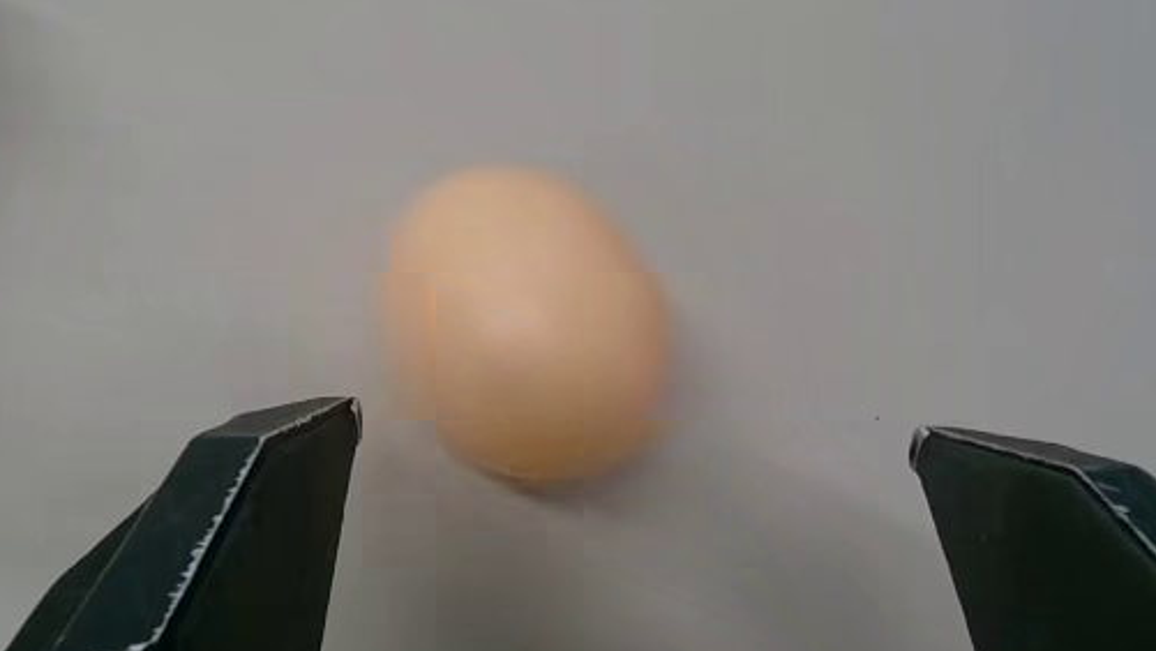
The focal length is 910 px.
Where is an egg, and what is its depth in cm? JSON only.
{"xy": [524, 308], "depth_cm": 12.3}
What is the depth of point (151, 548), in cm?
6.3
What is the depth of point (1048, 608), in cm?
7.5
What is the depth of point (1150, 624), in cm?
6.4
